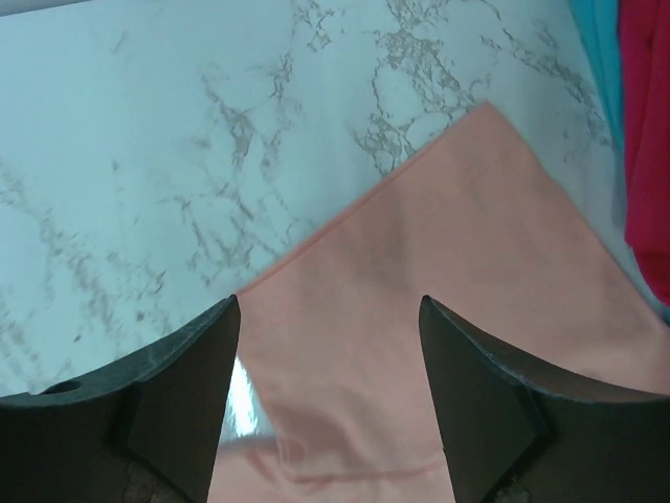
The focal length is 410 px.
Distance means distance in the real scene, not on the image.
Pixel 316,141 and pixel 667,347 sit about 20.6 centimeters from each other.
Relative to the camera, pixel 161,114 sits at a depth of 21.9 centimeters.
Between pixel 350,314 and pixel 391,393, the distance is 4.6 centimeters.
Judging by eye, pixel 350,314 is 21.3 centimeters from the camera.
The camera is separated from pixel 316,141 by 21.5 centimeters.
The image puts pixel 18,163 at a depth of 22.3 centimeters.
